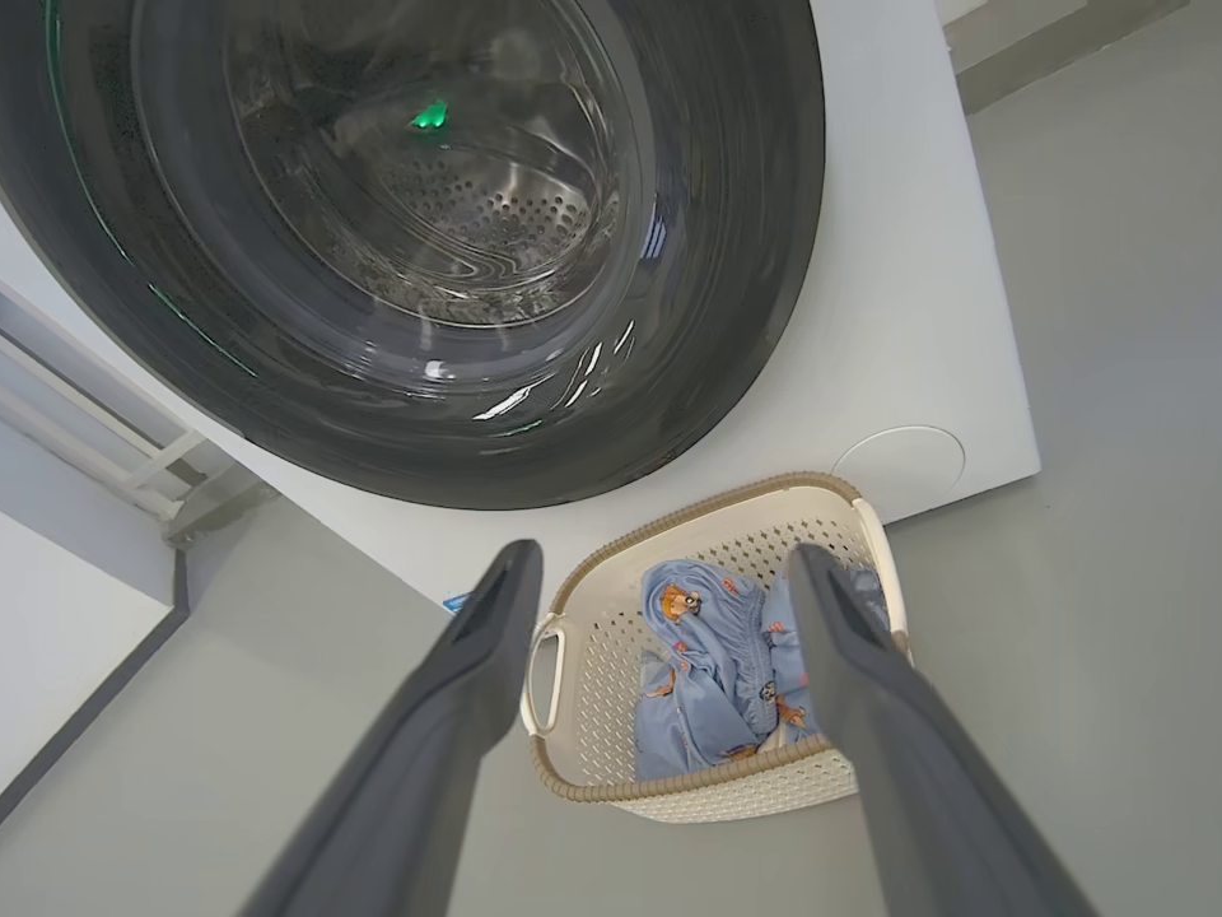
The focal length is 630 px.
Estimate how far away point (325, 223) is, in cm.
42.8
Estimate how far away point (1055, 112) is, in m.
0.872
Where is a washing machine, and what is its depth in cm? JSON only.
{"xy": [536, 259], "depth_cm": 44.8}
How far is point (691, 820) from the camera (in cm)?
45.5
